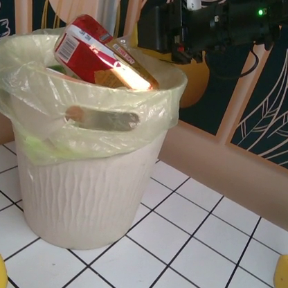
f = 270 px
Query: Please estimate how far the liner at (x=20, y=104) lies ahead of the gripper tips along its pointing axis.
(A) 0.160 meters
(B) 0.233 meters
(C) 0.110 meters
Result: (B) 0.233 meters
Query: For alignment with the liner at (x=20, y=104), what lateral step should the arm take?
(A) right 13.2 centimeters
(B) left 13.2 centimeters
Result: (B) left 13.2 centimeters
